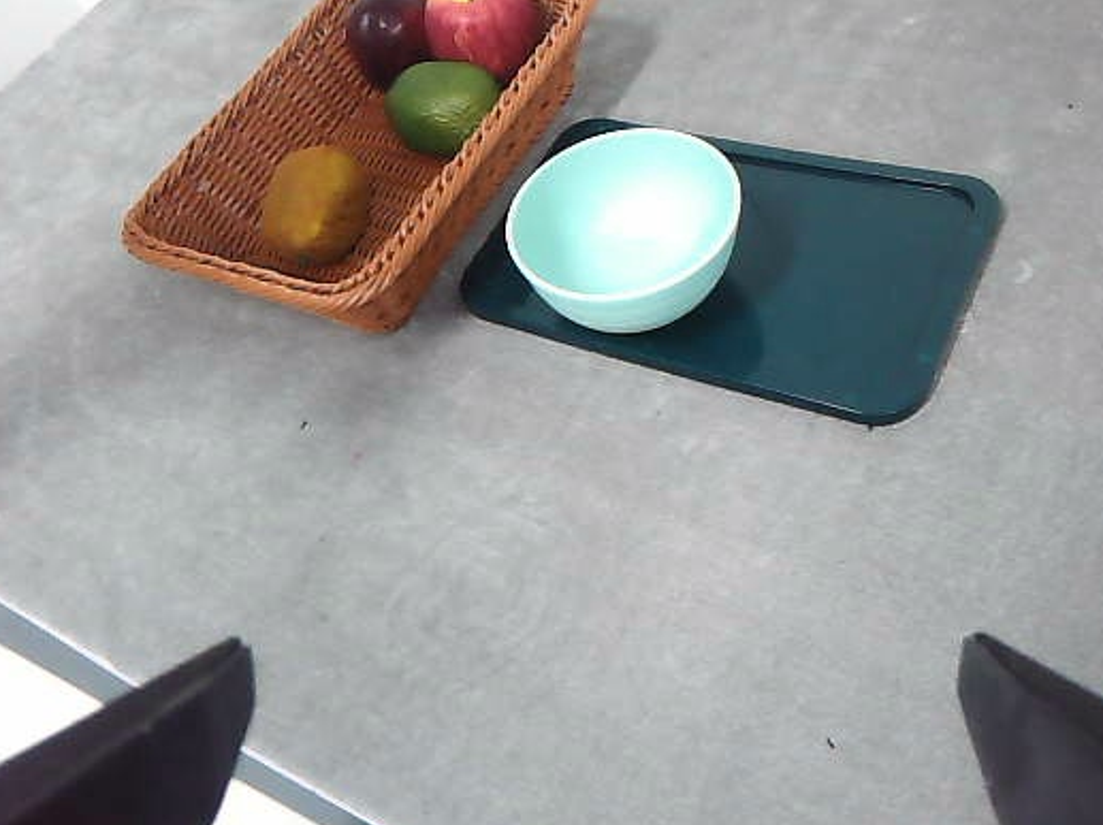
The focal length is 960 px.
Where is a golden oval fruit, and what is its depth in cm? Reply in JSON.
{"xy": [316, 199], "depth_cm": 54.2}
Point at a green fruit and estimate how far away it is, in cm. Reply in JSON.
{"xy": [442, 105], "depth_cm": 56.9}
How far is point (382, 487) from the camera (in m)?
0.49
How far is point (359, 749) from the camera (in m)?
0.42
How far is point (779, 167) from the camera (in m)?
0.56
